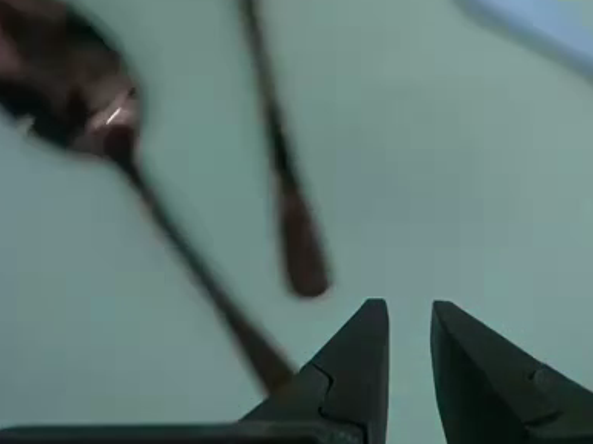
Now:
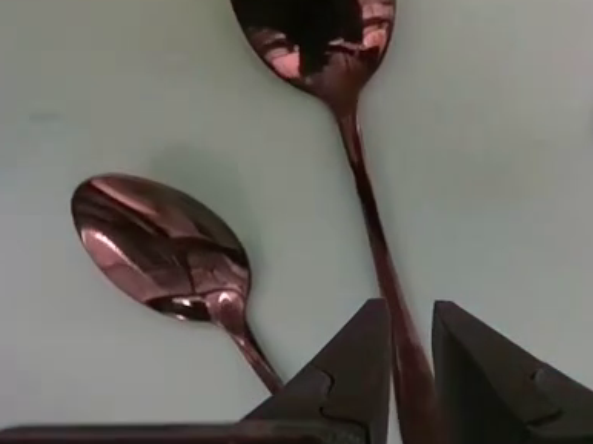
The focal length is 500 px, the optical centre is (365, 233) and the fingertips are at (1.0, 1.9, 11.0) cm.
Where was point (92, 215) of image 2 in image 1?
out of view
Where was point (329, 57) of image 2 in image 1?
out of view
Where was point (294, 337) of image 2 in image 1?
[186, 180]
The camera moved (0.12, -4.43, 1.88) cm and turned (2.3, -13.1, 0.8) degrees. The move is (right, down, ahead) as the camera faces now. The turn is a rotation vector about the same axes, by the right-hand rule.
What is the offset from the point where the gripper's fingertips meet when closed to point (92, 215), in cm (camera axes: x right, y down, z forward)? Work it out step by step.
Match in image 1: out of view, so can't triangulate
Depth ≈ 13.0 cm
Right of the camera = (x − centre x) × depth ÷ focal length = (92 − 365) × 13.0 ÷ 500 = -7.1 cm
Down from the camera = (y − centre y) × depth ÷ focal length = (215 − 233) × 13.0 ÷ 500 = -0.5 cm
From the fingertips = (right, down, depth) − fingertips = (-7.1, -0.5, 13.0) − (1.0, 1.9, 11.0) = (-8.1, -2.4, 2.0) cm
Between the fingers? no
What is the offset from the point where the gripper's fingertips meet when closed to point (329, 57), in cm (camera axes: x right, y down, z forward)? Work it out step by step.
Match in image 1: out of view, so can't triangulate
Depth ≈ 12.5 cm
Right of the camera = (x − centre x) × depth ÷ focal length = (329 − 365) × 12.5 ÷ 500 = -0.9 cm
Down from the camera = (y − centre y) × depth ÷ focal length = (57 − 233) × 12.5 ÷ 500 = -4.4 cm
From the fingertips = (right, down, depth) − fingertips = (-0.9, -4.4, 12.5) − (1.0, 1.9, 11.0) = (-1.9, -6.3, 1.5) cm
Between the fingers? no
